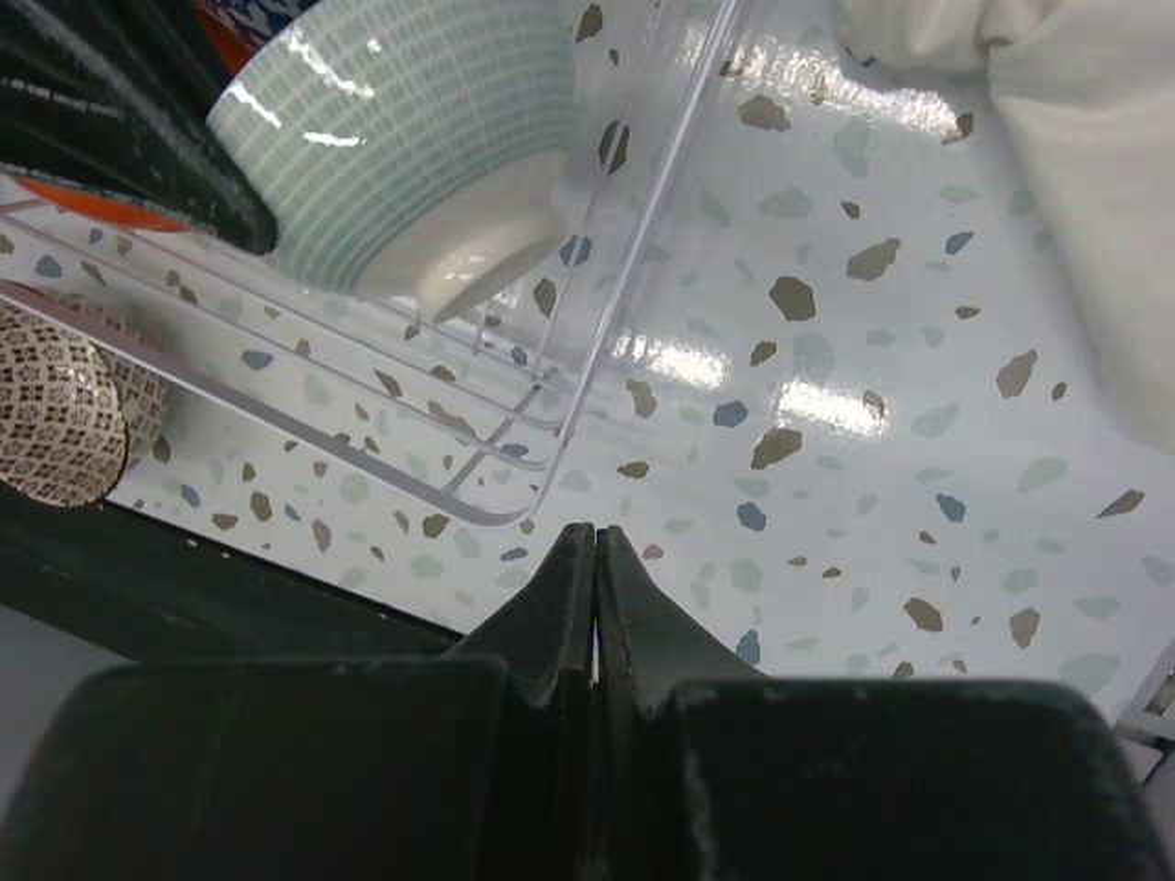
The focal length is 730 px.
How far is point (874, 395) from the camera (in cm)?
30.9
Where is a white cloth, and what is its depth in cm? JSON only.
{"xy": [1078, 68], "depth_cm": 20.8}
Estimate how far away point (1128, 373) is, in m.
0.251
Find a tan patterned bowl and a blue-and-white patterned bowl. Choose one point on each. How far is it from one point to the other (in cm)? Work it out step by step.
Tan patterned bowl: pixel (79, 408), depth ≈ 40.5 cm
Blue-and-white patterned bowl: pixel (397, 129), depth ≈ 15.7 cm
Offset across the image ≈ 25.5 cm
Depth offset = 40.5 - 15.7 = 24.8 cm
Distance = sqrt(offset across the image^2 + depth offset^2) = sqrt(25.5^2 + 24.8^2) = 35.6 cm
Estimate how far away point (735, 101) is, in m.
0.284
